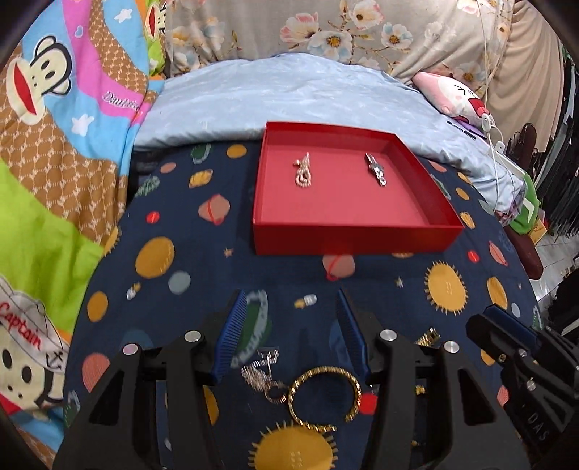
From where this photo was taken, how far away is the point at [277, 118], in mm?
383 mm
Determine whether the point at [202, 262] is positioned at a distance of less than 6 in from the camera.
no
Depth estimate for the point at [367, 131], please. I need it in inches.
13.9 in
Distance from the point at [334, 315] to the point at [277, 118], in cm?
35.8 cm
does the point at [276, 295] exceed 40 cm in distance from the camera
no
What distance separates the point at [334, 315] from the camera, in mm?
191 mm
